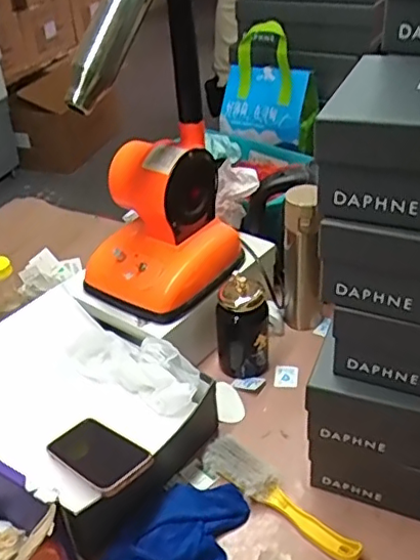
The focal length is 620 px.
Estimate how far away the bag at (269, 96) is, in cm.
126.6
